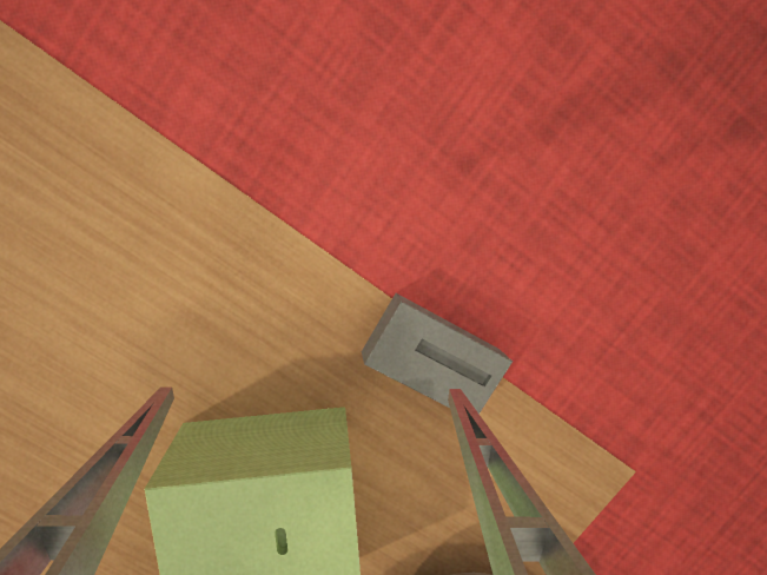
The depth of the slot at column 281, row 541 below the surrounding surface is 0.2 in.
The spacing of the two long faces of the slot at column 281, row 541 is 0.2 in.
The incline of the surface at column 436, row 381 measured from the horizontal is 0°.
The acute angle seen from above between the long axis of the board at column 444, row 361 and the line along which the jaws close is 29°.
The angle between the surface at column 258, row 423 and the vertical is 0°.
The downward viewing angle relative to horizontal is 75°.
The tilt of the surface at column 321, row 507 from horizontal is 0°.
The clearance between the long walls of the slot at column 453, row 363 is 0.3 in.
